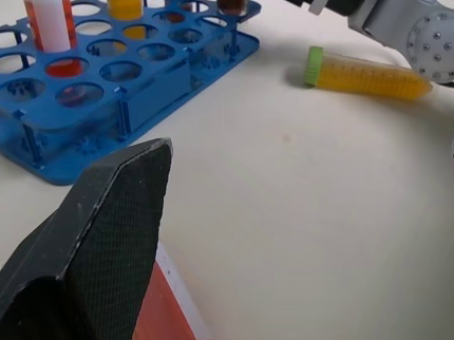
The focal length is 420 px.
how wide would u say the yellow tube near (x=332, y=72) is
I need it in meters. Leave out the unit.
0.027
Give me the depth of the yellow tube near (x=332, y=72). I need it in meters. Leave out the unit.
0.365
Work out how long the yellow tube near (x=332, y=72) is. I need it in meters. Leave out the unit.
0.112
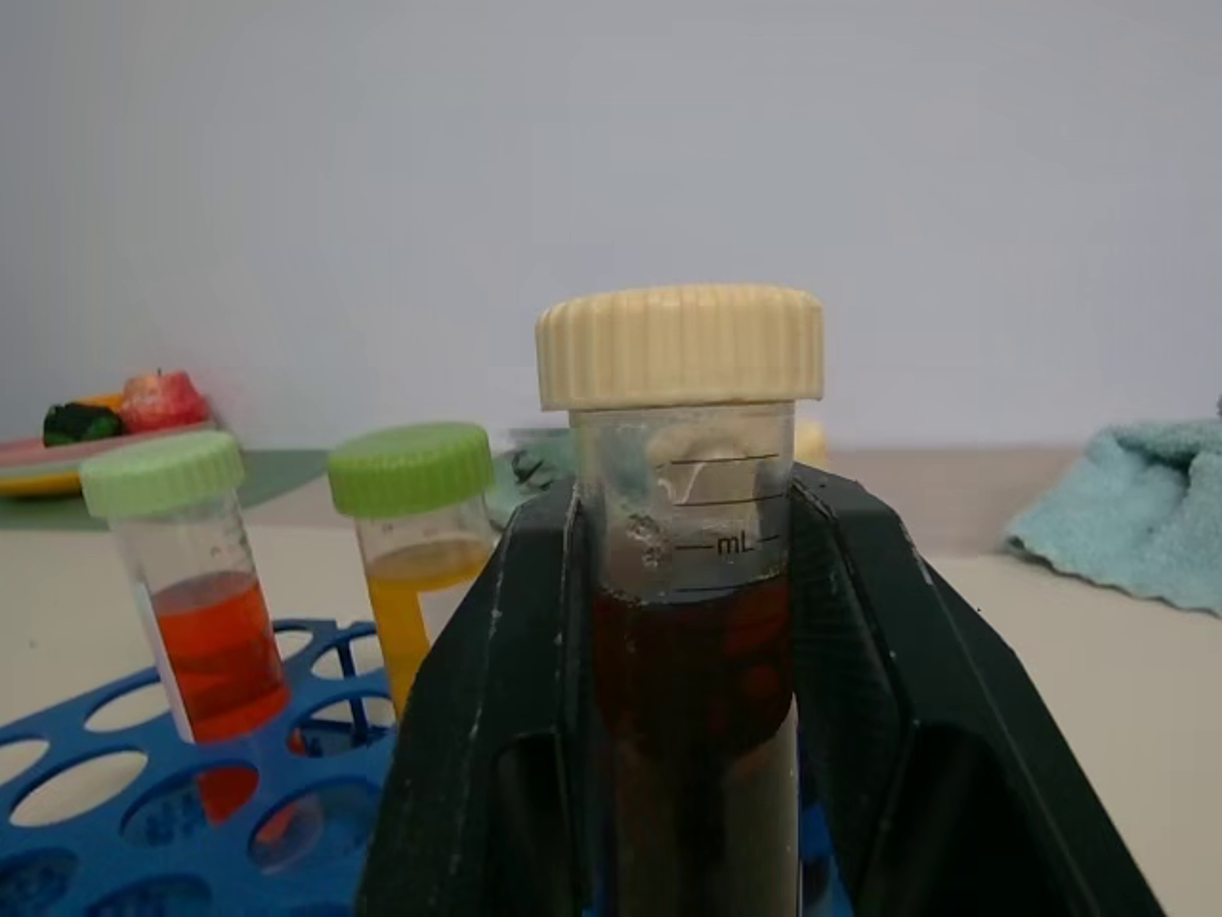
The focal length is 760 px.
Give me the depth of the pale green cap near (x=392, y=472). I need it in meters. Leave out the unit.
0.156
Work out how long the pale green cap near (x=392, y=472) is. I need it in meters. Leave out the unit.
0.034
